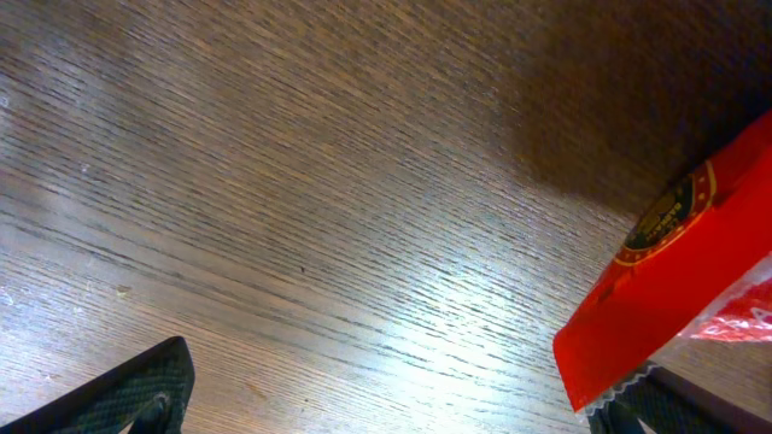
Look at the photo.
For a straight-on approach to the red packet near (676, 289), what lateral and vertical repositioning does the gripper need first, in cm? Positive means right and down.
(5.5, -2.8)
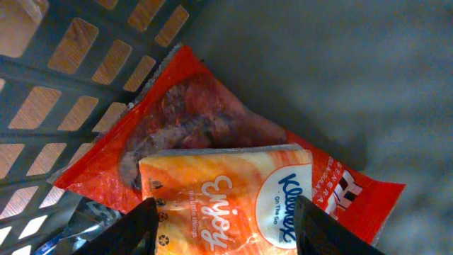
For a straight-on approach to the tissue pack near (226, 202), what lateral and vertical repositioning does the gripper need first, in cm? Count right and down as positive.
(0.1, -0.5)
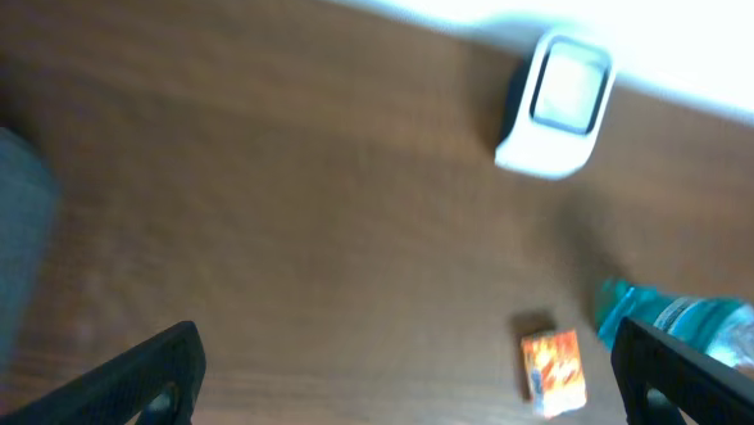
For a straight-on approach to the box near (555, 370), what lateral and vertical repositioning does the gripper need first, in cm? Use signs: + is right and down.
(14.4, 26.8)
